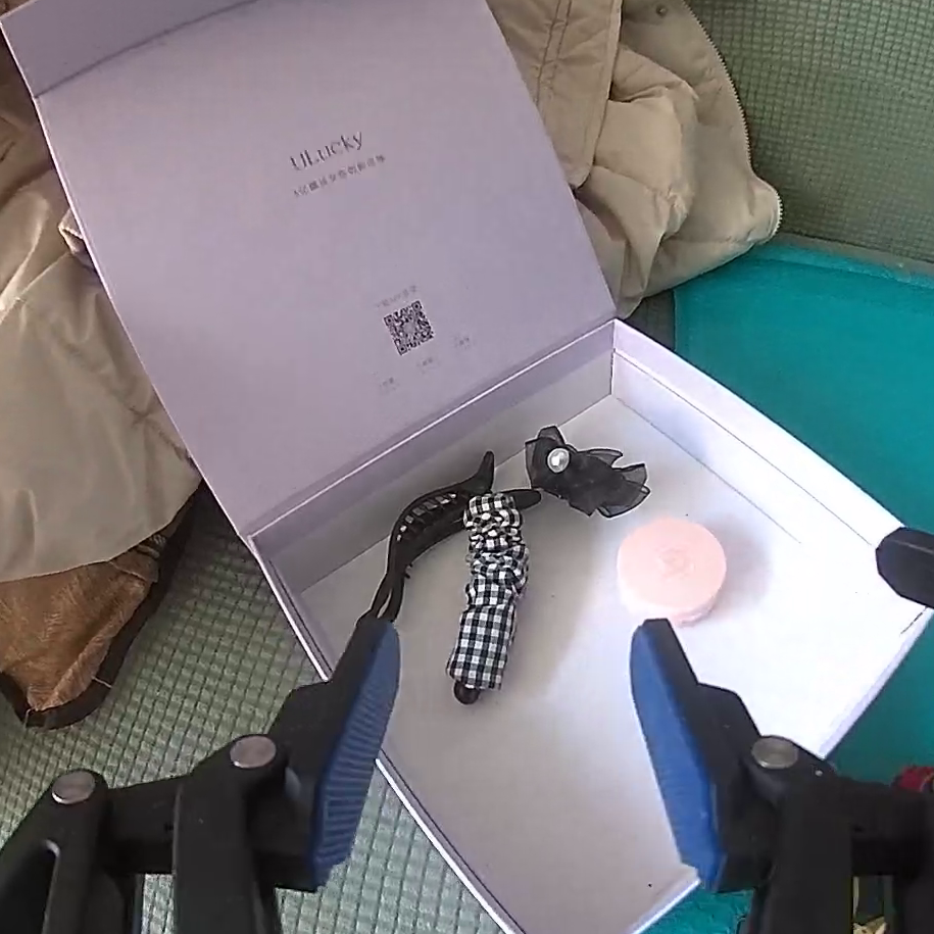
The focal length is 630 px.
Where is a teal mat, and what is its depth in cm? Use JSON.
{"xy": [883, 376], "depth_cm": 37.6}
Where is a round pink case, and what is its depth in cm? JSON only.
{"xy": [674, 572], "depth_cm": 27.1}
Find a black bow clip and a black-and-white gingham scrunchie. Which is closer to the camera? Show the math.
Black bow clip: at (587, 478), depth: about 29.5 cm
Black-and-white gingham scrunchie: at (487, 590), depth: about 26.7 cm
Depths: 26.7 < 29.5
Closer: black-and-white gingham scrunchie
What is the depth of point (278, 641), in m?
0.29
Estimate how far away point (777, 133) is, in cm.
45.9
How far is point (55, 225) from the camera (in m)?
0.21
